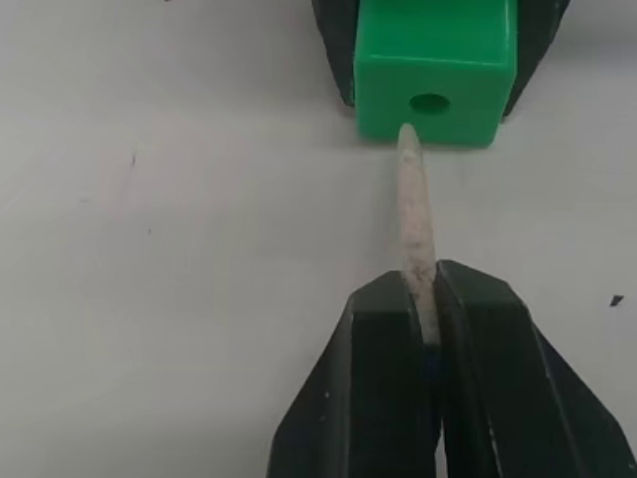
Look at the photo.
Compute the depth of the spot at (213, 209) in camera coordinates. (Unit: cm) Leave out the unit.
12.7
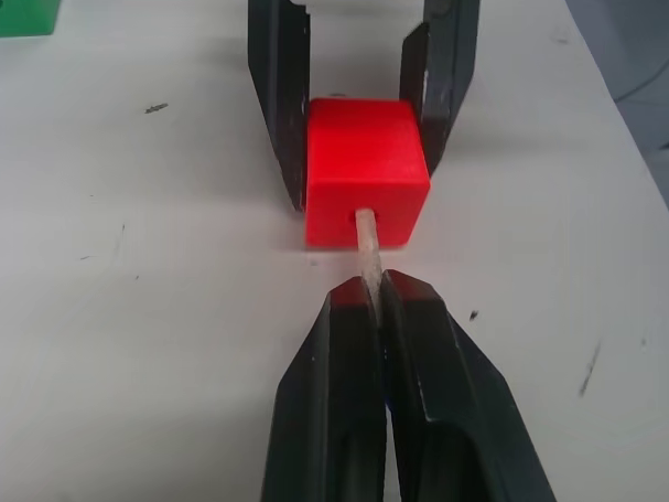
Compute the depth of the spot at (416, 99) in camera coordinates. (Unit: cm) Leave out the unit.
11.0
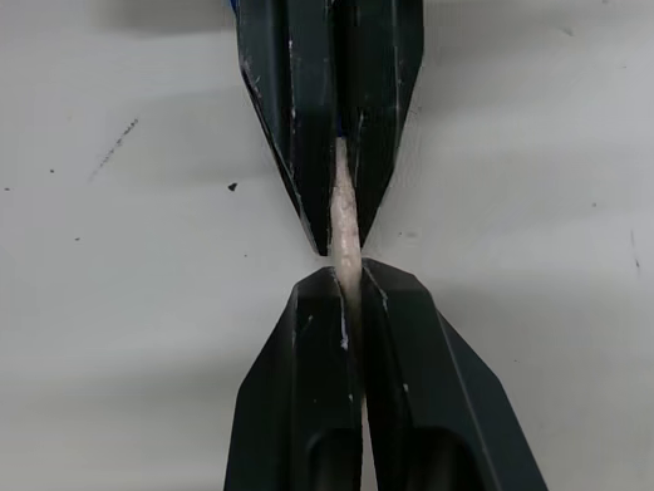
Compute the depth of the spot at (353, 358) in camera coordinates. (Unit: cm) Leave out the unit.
6.7
